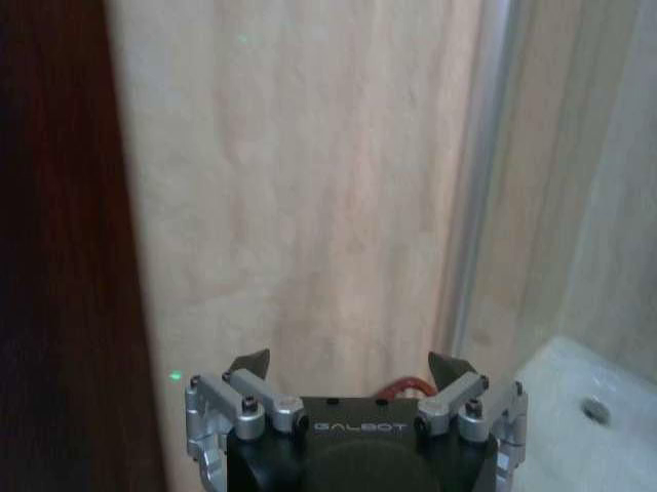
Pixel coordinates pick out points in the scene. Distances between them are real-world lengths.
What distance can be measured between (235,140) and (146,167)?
3.24 inches

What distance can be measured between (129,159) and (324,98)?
0.670ft

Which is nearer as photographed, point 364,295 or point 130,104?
point 130,104

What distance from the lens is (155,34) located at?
27.0 cm

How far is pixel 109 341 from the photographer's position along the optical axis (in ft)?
0.925

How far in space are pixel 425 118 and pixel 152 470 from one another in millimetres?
473

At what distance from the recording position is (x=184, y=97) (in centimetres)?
29.3

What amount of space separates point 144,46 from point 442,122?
1.351 feet

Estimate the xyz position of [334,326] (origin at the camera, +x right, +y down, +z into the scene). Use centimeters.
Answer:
(0.3, 8.0, 47.6)

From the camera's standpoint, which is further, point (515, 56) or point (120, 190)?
point (515, 56)

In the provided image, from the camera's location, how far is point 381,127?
0.442 meters

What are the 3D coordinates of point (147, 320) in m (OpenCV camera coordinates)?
(-0.167, 0.047, 0.301)

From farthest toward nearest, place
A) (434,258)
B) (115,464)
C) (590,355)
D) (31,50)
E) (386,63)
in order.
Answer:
(590,355) → (434,258) → (386,63) → (115,464) → (31,50)

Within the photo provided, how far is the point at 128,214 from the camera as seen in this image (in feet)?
0.896

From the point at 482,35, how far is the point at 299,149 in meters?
0.350

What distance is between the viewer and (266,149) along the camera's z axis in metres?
0.351

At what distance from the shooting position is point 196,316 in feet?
1.142

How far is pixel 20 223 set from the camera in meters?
0.232

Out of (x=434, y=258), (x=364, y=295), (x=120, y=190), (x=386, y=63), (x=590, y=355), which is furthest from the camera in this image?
(x=590, y=355)

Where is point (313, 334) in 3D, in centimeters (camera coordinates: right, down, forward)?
(-2.5, 8.5, 45.4)

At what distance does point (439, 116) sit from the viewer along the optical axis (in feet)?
1.682

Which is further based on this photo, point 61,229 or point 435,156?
point 435,156

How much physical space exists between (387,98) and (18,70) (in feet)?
1.178
